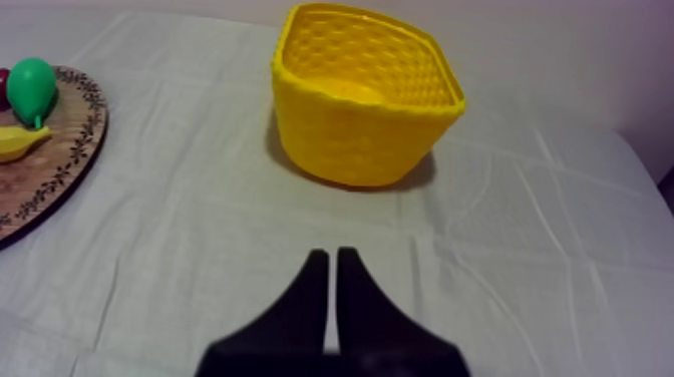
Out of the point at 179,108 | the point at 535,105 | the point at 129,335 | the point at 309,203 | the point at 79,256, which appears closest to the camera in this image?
the point at 129,335

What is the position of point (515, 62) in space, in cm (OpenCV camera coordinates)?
(29.8, -22.7, 62.5)

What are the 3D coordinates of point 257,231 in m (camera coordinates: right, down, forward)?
(-0.076, 0.034, 0.319)

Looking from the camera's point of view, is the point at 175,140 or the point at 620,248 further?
the point at 620,248

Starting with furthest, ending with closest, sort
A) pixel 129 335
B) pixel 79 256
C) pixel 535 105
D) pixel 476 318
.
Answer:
pixel 535 105 > pixel 476 318 > pixel 79 256 > pixel 129 335

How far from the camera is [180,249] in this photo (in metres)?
0.287

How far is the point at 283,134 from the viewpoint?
13.88 inches

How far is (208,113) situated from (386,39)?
236mm

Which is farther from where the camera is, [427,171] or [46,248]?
[427,171]

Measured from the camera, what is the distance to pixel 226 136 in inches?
15.24

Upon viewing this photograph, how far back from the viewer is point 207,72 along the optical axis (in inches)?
18.03

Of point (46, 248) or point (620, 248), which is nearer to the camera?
point (46, 248)

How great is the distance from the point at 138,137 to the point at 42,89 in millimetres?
138

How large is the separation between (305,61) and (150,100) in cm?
19.5

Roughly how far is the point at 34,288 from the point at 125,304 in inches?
3.26

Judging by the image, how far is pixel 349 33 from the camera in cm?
46.0

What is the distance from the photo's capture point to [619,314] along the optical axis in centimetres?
34.6

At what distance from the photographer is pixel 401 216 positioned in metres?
0.371

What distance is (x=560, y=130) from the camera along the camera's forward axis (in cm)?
59.7

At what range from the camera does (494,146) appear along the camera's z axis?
1.638 ft

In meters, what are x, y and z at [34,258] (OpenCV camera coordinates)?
(-0.255, 0.056, 0.238)

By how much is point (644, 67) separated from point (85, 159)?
927mm

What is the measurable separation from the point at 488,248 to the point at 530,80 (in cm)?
42.7
